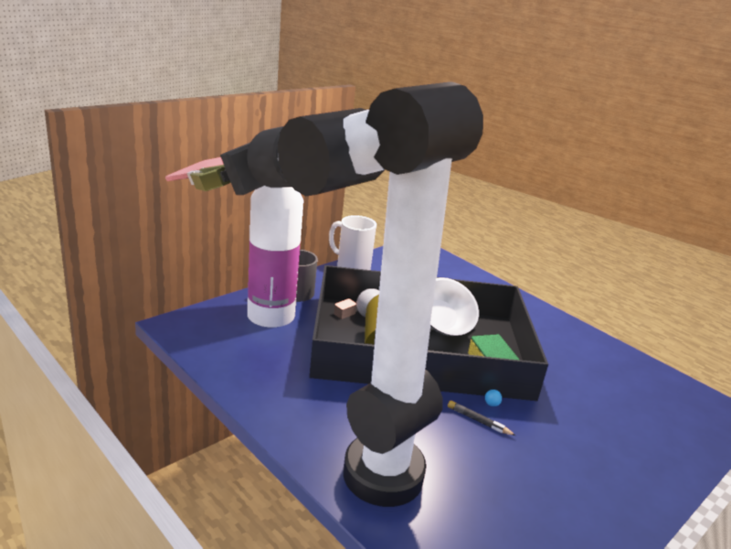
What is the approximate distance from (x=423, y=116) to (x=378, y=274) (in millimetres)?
660

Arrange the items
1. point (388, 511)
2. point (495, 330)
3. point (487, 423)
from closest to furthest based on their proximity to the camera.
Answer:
point (388, 511) < point (487, 423) < point (495, 330)

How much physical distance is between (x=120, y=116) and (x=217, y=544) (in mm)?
1011

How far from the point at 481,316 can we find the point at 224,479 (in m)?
0.891

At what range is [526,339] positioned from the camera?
1.160 meters

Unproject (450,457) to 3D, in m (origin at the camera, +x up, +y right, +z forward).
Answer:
(-0.263, 0.123, 0.936)

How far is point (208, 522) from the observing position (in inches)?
63.74

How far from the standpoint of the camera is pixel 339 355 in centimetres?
103.9

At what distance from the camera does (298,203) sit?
1.094 m

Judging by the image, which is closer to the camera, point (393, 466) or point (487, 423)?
point (393, 466)

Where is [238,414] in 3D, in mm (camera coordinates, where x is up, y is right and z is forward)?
(-208, -188, 965)

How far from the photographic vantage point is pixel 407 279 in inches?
28.19

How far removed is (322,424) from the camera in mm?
967

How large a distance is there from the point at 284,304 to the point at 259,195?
0.679ft

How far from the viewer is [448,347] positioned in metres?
1.182

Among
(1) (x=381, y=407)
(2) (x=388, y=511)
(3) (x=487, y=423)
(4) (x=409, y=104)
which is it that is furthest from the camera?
(3) (x=487, y=423)

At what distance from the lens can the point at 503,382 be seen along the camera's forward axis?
105.8 centimetres

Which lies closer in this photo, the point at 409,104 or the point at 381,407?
the point at 409,104

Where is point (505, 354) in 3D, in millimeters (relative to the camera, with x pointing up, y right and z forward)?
(-136, 239, 1107)

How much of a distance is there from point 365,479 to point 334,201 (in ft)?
3.478

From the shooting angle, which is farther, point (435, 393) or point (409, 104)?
point (435, 393)

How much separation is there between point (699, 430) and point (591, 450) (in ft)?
0.701

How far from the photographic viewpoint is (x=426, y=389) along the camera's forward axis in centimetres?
81.6
